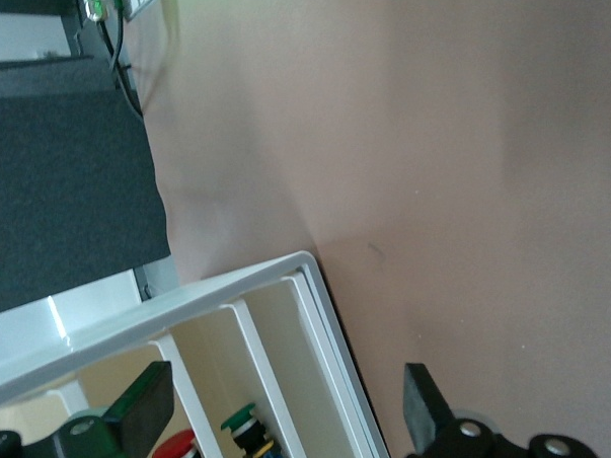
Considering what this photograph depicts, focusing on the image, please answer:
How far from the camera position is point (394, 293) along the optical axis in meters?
0.318

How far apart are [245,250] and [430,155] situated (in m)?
0.303

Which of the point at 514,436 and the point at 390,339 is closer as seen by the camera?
the point at 514,436

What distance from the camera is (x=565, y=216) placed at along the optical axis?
20.2cm

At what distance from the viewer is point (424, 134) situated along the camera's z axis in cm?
25.6

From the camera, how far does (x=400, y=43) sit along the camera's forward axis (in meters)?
0.250

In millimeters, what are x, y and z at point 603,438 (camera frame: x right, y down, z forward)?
(171, 120, 219)

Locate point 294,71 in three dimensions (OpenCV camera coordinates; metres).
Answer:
(-0.009, -0.134, 0.337)

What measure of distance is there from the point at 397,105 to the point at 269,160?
0.171 metres

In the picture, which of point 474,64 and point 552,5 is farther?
point 474,64

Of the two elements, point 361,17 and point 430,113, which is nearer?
point 430,113

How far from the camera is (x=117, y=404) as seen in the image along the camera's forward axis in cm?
11.7

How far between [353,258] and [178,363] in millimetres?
166

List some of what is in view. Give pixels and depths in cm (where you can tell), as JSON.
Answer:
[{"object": "red-capped button", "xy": [174, 448], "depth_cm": 31.8}, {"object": "drawer", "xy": [290, 374]}]

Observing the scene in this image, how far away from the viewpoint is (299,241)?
404 millimetres

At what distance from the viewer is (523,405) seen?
254mm

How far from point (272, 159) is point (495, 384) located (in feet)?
0.909

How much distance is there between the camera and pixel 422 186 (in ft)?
0.881
